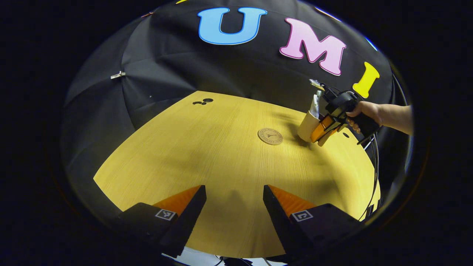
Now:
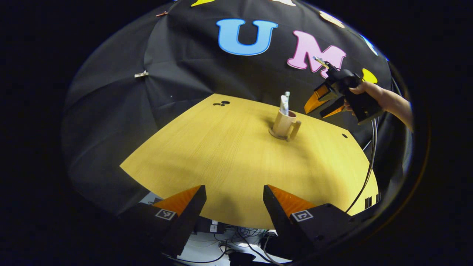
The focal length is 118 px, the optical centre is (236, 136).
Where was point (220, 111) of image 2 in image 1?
[201, 109]
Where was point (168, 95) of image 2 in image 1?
[147, 95]
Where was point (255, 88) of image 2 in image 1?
[242, 82]
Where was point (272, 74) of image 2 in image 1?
[262, 65]
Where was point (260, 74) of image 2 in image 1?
[248, 66]
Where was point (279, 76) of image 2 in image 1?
[271, 67]
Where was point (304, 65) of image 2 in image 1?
[300, 55]
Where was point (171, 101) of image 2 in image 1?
[150, 101]
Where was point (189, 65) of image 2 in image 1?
[168, 61]
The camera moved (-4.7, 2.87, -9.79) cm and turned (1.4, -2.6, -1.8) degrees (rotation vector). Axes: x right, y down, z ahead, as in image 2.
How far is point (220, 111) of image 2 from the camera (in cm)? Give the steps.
In image 1: (201, 109)
Lens distortion: too large to triangulate
Depth ≈ 57.7 cm
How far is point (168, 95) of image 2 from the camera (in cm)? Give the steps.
In image 1: (147, 95)
Lens distortion: too large to triangulate
Depth ≈ 62.9 cm
